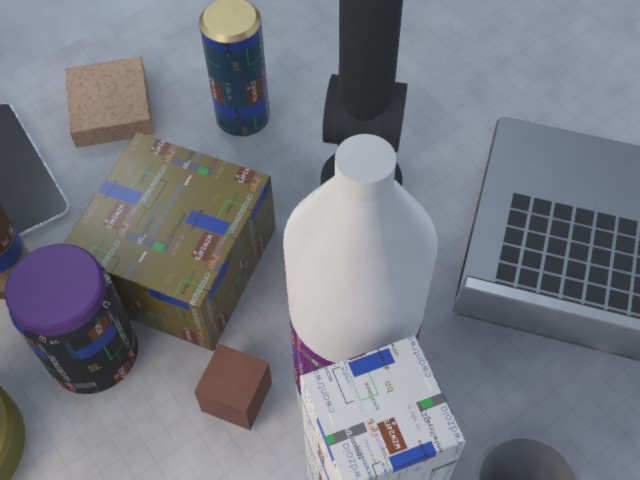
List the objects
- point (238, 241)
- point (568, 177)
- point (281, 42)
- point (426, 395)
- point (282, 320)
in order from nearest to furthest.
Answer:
point (426, 395) < point (238, 241) < point (282, 320) < point (568, 177) < point (281, 42)

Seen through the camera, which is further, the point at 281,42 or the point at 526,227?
the point at 281,42

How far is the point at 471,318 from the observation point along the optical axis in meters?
0.707

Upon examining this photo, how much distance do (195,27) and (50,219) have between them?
0.272 metres

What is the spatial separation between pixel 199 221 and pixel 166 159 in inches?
2.74

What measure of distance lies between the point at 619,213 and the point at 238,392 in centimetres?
37.7

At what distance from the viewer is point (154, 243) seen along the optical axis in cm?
65.2

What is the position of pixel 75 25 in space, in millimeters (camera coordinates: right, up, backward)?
(-544, 477, -1851)

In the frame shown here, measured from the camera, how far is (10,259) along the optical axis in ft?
2.229

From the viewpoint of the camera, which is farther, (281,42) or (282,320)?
(281,42)

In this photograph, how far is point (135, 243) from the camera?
2.139ft

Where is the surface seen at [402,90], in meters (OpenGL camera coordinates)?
(0.064, 0.116, -0.646)

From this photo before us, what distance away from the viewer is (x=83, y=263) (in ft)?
1.954

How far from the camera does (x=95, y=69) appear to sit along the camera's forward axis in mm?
825

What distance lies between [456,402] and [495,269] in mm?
123

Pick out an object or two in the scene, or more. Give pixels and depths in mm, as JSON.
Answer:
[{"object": "box", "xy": [108, 101], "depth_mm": 804}, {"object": "jar", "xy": [72, 318], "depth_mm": 573}]

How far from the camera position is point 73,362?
0.614 metres

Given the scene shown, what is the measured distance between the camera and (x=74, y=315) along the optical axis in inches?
22.60
